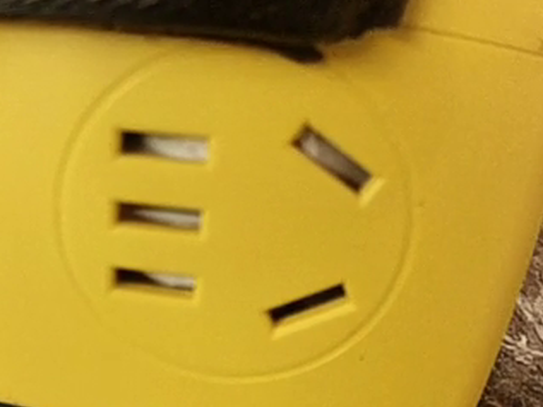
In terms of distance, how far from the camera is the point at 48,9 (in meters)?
0.037

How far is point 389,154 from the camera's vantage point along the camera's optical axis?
1.92 inches

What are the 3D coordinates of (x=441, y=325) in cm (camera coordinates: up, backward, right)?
(-1.1, -5.4, 1.7)

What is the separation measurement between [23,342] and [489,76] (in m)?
0.050

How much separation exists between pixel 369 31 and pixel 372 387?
3.4cm

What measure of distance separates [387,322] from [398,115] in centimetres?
1.9

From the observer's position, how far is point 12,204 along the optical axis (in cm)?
4.9

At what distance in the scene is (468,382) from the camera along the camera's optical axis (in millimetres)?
57

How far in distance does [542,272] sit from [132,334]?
10.98 inches

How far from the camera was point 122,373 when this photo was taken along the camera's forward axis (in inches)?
2.15

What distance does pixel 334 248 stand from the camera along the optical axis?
5.1 centimetres

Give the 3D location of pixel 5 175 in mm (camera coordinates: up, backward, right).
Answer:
(3, -48, -23)

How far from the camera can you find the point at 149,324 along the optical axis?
0.053 metres

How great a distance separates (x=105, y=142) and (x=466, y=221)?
3.2 centimetres

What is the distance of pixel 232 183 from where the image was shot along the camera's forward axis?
0.161 ft

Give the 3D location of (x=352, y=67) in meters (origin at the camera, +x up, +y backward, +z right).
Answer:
(0.011, -0.046, 0.007)

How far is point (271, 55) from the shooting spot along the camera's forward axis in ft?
0.149
